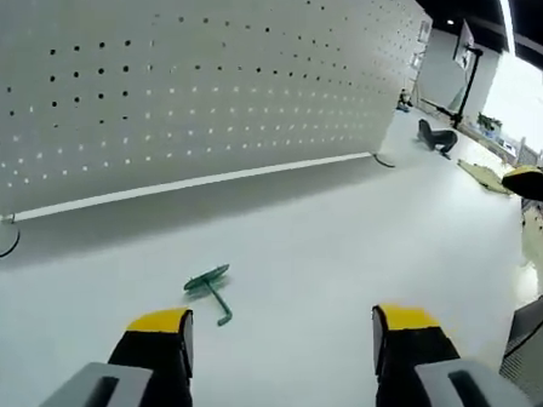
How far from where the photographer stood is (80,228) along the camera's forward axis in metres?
0.221

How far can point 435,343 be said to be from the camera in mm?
69

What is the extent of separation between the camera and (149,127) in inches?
9.67

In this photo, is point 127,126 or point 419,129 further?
point 419,129

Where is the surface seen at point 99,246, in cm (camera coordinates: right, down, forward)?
(-17.0, 4.5, 21.2)

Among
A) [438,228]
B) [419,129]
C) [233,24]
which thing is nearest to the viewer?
[233,24]

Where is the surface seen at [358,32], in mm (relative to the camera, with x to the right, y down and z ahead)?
(133, -262, 314)

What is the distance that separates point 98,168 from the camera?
0.769 feet

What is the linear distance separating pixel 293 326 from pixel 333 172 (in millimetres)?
302

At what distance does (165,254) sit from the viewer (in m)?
0.228

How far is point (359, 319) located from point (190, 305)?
149 mm

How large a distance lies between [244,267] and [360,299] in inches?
4.64

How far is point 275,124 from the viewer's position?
34.4cm

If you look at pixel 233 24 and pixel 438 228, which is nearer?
pixel 233 24

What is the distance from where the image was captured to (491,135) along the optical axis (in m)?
2.428

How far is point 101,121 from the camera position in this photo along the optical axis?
209 millimetres

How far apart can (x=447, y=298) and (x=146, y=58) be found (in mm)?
421

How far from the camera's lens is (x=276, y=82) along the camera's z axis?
303mm

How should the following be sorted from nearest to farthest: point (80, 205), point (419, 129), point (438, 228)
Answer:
1. point (80, 205)
2. point (438, 228)
3. point (419, 129)

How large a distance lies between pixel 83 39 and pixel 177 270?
0.234m

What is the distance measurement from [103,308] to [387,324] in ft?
0.664

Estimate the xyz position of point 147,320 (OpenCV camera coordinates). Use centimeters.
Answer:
(-5.2, 4.9, 9.0)

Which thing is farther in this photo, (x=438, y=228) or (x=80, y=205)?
(x=438, y=228)
